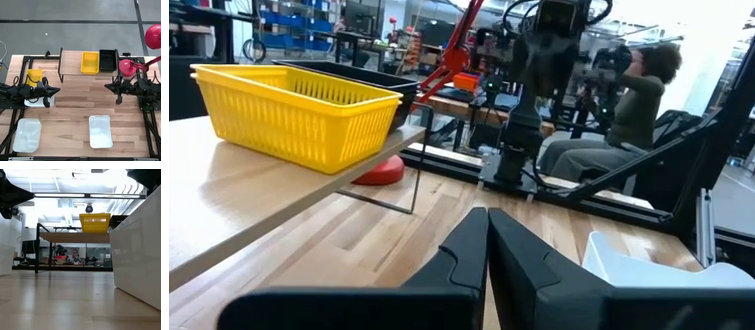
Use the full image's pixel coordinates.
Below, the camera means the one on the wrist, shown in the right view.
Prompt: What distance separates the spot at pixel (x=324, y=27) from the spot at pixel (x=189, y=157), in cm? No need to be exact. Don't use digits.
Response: four hundred forty-five centimetres

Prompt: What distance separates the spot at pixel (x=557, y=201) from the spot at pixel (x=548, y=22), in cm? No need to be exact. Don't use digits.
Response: thirty-six centimetres

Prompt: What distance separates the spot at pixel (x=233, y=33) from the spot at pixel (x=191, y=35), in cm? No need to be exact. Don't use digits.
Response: forty-six centimetres

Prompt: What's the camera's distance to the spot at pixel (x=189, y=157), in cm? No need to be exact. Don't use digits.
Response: twenty-five centimetres

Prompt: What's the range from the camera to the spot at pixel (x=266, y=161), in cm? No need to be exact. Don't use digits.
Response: twenty-eight centimetres

